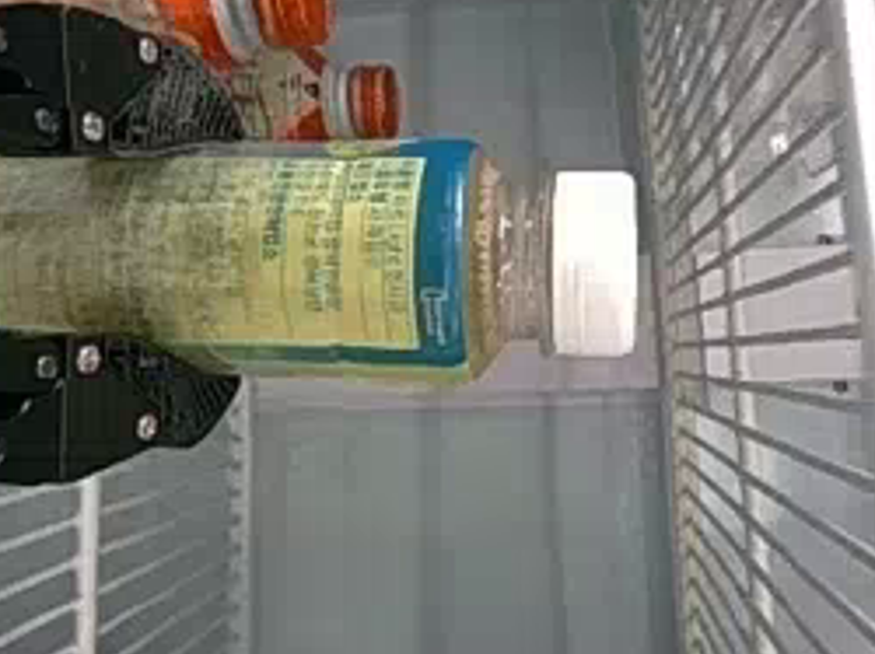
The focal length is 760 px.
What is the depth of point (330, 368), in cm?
16.1
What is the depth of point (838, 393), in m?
0.48
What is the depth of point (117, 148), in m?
0.14
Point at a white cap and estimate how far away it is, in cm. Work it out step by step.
Position in the image: (593, 260)
Edges: (593, 173), (593, 354)
Apparent size = 354 - 173 = 181 px
Physical size: about 3.8 cm
Distance from the camera = focal length * physical size / apparent size = 760 * 3.8 / 181 = 16.0 cm
